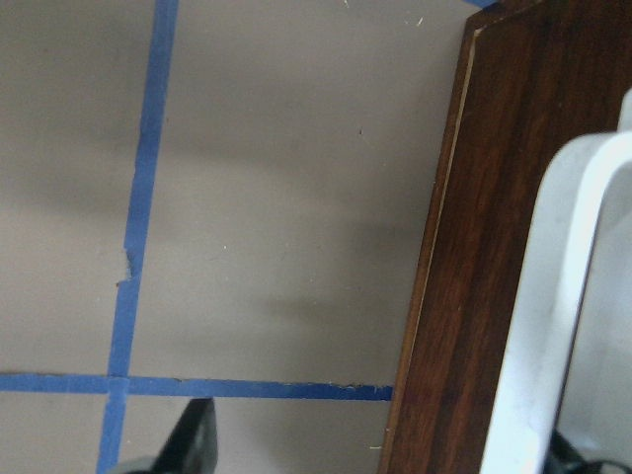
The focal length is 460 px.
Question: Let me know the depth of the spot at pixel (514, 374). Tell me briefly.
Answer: That's 12.5 cm.

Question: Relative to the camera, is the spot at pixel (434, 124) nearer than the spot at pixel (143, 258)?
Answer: No.

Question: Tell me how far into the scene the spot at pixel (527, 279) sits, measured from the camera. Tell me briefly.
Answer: Roughly 12.9 cm.

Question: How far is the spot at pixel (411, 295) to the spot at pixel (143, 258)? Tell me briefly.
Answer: roughly 15.7 cm

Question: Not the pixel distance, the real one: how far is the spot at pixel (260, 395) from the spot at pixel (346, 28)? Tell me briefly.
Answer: About 21.0 cm, straight-line.

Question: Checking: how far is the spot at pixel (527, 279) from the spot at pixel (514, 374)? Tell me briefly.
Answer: The distance is about 2.7 cm.

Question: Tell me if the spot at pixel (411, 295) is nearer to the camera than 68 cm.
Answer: Yes.

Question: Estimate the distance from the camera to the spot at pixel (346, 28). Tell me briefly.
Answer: Around 24.8 cm.

